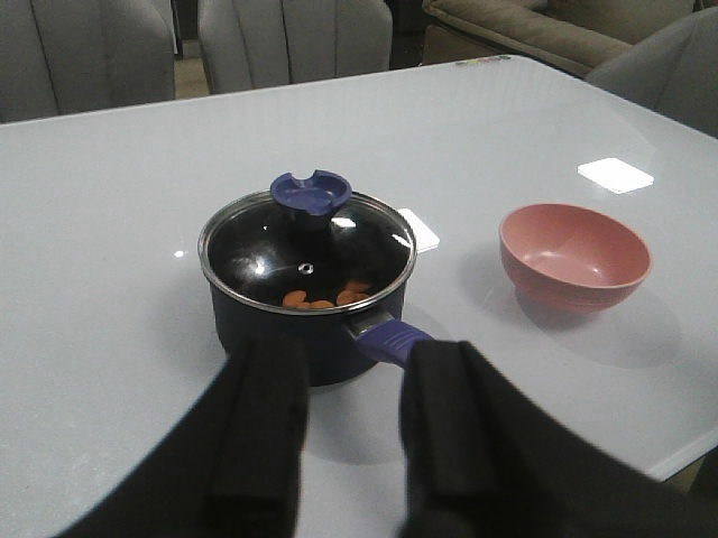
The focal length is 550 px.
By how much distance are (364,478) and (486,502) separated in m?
0.32

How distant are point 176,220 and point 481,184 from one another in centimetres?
37.6

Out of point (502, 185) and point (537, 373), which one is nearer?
point (537, 373)

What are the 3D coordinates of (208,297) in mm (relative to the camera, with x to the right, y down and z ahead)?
(-140, 49, 510)

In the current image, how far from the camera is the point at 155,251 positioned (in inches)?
22.17

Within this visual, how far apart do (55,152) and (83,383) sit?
0.42 metres

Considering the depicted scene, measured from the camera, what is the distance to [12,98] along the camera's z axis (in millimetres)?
1155

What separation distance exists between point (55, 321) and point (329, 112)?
1.733 feet

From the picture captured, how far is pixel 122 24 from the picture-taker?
1154mm

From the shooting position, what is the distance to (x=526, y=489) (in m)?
0.07

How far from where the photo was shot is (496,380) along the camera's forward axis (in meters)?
0.09

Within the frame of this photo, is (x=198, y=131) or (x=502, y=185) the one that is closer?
(x=502, y=185)

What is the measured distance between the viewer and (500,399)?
0.09 m

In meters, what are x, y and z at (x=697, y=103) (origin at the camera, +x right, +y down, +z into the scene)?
(0.619, -0.258, 1.019)

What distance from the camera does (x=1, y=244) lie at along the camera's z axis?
0.56 meters

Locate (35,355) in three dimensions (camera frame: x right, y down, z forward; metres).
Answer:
(-0.261, 0.090, 0.446)

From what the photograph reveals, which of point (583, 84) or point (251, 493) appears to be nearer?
point (251, 493)

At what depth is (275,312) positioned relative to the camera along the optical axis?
37.3cm

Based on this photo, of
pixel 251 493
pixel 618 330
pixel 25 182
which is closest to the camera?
pixel 251 493

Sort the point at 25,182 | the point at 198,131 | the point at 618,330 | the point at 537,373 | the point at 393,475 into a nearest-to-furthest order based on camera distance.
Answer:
the point at 393,475
the point at 537,373
the point at 618,330
the point at 25,182
the point at 198,131

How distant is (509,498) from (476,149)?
753 mm

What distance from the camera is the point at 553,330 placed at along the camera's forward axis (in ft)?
1.62

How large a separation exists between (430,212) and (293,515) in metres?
0.58
